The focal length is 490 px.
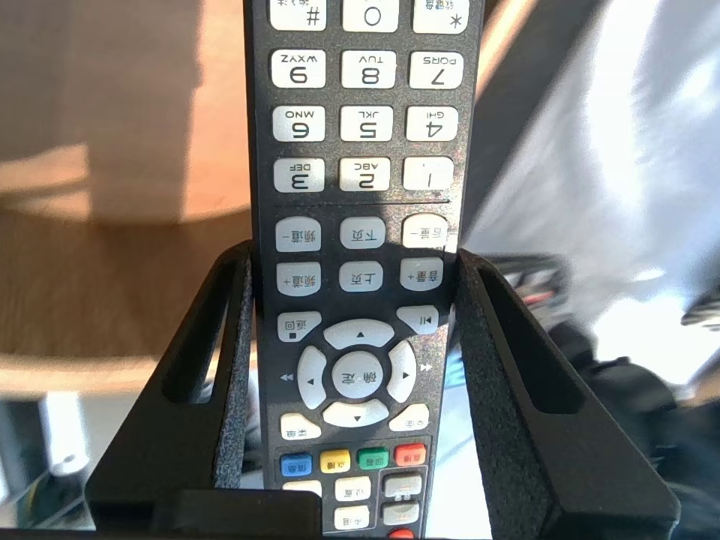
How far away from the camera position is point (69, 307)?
209 millimetres

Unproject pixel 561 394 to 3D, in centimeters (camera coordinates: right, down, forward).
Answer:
(3.6, 2.3, 9.2)

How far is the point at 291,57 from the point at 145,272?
0.584 feet

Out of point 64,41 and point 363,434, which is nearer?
point 363,434

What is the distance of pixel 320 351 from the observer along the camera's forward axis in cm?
12.8

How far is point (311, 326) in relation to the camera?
0.13 metres

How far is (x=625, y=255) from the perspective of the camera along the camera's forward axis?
53.8 cm

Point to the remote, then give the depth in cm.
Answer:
(359, 172), 11.7 cm

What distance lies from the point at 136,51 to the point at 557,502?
0.24 meters

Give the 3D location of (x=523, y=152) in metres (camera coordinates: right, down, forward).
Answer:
(0.177, -0.128, 0.548)

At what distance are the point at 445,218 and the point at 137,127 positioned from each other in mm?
187

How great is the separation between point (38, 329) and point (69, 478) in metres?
0.22

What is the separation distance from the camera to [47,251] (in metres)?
0.23

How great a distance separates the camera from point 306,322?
4.96 inches

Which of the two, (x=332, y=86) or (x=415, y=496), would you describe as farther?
(x=415, y=496)

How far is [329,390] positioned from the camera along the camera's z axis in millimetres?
132

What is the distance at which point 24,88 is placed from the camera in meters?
0.21

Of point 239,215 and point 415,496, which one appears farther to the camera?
point 239,215
